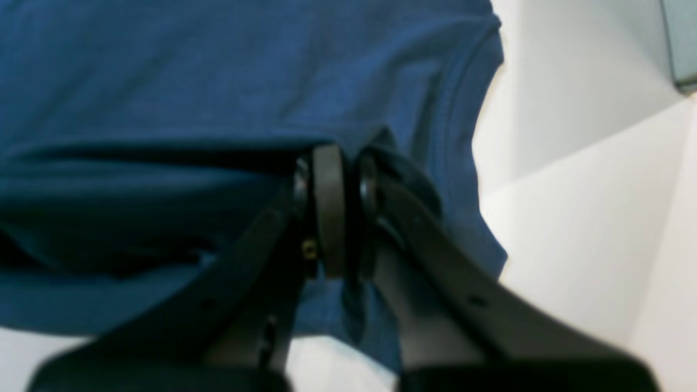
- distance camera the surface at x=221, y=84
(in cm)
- From the viewpoint of this photo, the surface at x=221, y=84 is 17.5 cm away.
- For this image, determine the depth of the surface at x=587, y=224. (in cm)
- Relative to the camera, the surface at x=587, y=224 sits at a depth of 20.7 cm.
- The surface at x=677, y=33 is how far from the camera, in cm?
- The surface at x=677, y=33 is at a depth of 22.7 cm.
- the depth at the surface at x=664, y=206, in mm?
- In this image, the depth of the surface at x=664, y=206 is roughly 218 mm.
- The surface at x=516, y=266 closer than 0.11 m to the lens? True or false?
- False
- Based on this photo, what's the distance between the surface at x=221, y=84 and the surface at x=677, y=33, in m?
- From the surface at x=221, y=84 to the surface at x=677, y=33 it is 0.321 m.
